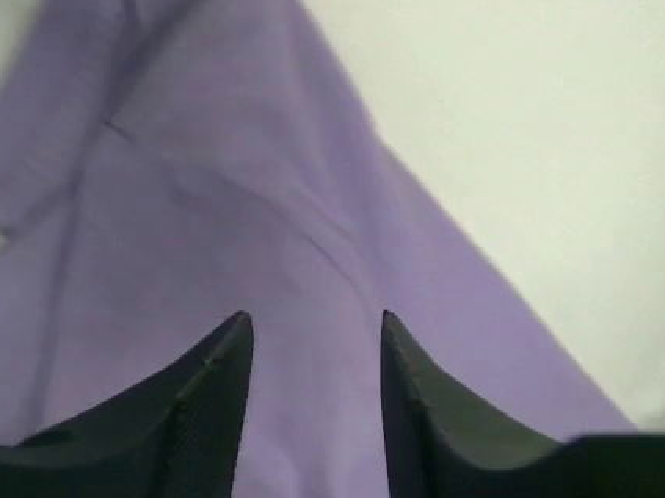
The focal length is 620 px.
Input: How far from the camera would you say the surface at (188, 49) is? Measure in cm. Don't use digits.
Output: twenty centimetres
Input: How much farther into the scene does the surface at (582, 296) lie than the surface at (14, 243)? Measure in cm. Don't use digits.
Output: nineteen centimetres
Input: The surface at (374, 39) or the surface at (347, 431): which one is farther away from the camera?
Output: the surface at (347, 431)
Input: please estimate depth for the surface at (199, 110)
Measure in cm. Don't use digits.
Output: twenty-one centimetres
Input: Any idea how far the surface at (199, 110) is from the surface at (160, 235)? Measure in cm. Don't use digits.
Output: five centimetres
